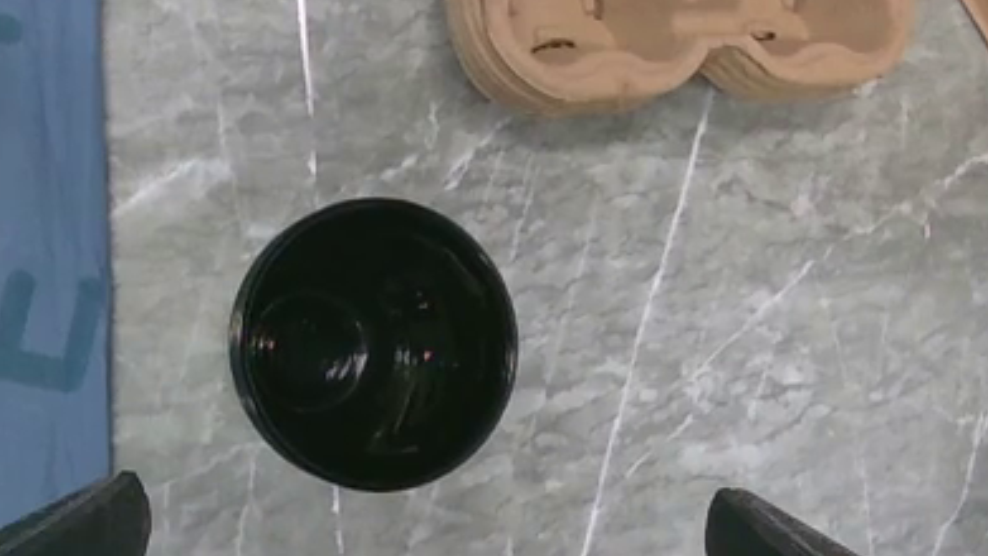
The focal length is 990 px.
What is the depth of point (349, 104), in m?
0.404
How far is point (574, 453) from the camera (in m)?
0.448
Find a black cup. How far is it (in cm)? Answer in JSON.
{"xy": [372, 329], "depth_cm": 35.5}
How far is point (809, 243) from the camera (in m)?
0.500
